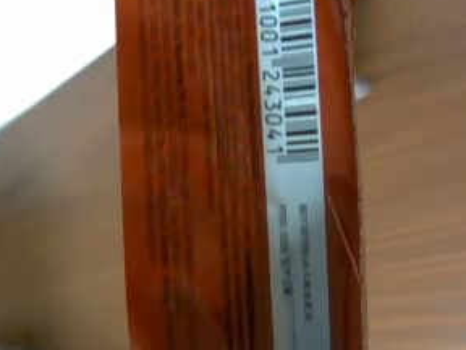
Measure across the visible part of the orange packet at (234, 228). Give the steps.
True size: about 3.3 cm
Edge pixels: (125, 231), (359, 225)
Size in the image = sqrt((359 - 125)^2 + (231 - 225)^2) = 234 px
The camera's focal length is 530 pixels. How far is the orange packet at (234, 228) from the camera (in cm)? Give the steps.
Distance from the camera = focal length * true size / size in the image = 530 * 3.3 / 234 = 7.5 cm
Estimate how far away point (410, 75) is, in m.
0.327
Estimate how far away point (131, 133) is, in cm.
7.6
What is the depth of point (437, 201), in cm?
31.7
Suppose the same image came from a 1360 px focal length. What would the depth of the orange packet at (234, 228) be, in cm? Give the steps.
Distance from the camera = focal length * true size / size in the image = 1360 * 3.3 / 234 = 19.2 cm
